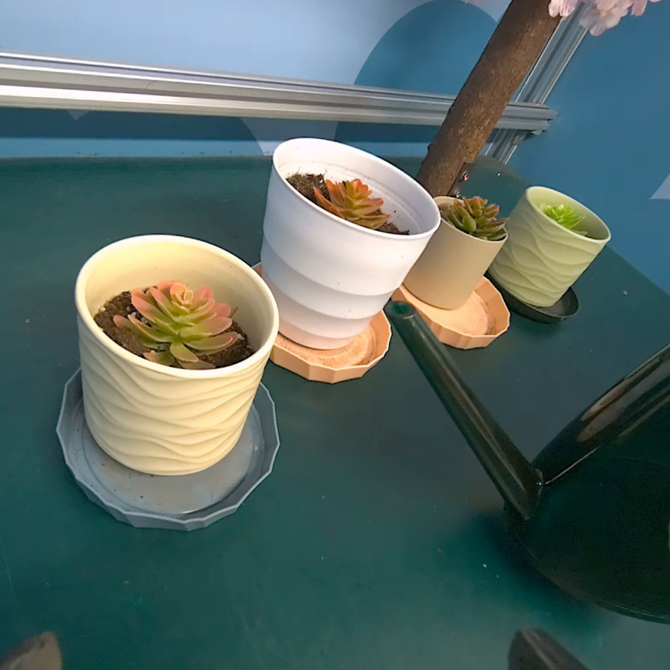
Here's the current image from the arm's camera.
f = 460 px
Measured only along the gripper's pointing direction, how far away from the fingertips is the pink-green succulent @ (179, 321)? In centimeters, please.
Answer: approximately 17.3 cm
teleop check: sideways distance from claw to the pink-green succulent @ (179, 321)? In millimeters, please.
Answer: 59 mm left
